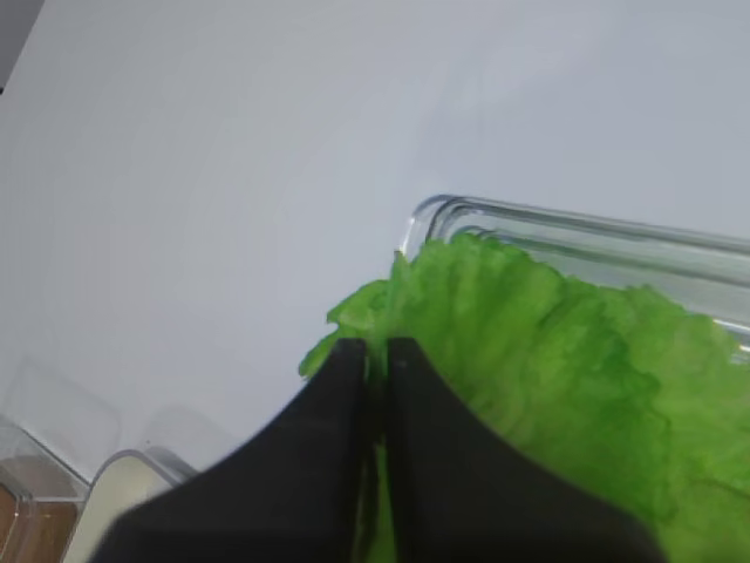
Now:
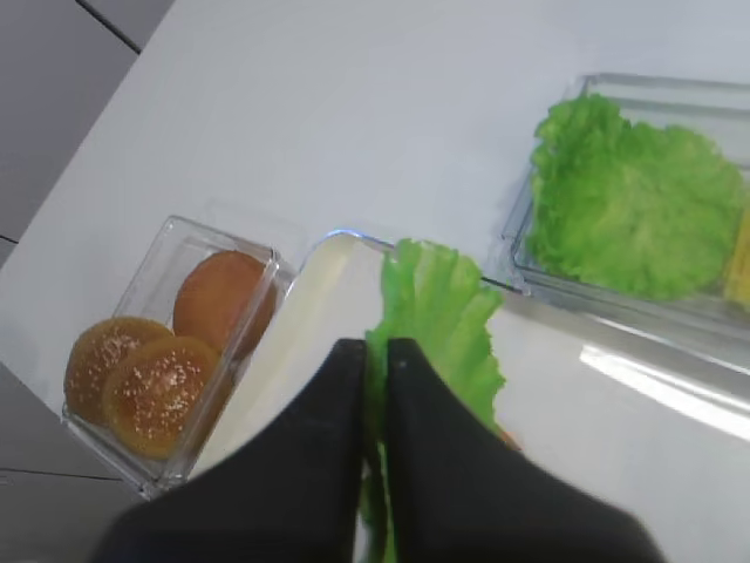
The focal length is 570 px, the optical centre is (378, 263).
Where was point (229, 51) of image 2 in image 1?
[61, 136]
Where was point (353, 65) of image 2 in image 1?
[185, 149]
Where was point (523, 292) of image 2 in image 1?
out of view
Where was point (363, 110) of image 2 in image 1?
[195, 221]
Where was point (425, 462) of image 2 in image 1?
on the gripper
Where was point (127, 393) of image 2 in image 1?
out of view
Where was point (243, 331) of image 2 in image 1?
out of view
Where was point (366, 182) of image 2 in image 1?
[193, 342]
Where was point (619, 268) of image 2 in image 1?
out of view
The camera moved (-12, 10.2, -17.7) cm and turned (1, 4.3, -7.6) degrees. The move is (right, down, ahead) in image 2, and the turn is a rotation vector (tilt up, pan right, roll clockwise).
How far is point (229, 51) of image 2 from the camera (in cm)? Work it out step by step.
Same point in image 1: (61, 136)
Lens distortion: small
With the camera's turn undone = (61, 136) rotated by (-1, -4.3, 7.6) degrees = (24, 96)
Disparity in x = 24 − 229 = -205 px
Pixels from centre = 24 − 378 = -354 px
Depth = (focal length × move right − pixels from centre × move ahead) ÷ disparity = (570 × (-12) − (-354) × (-17.7)) ÷ (-205) = (-6840 − 6265.8) ÷ (-205) = -13105.8 ÷ (-205) = 63.9 cm
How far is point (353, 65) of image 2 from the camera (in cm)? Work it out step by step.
Same point in image 1: (185, 149)
Lens distortion: small
With the camera's turn undone = (185, 149) rotated by (-1, -4.3, 7.6) degrees = (154, 128)
Disparity in x = 154 − 353 = -199 px
Pixels from centre = 154 − 378 = -224 px
Depth = (focal length × move right − pixels from centre × move ahead) ÷ disparity = (570 × (-12) − (-224) × (-17.7)) ÷ (-199) = (-6840 − 3964.8) ÷ (-199) = -10804.8 ÷ (-199) = 54.3 cm
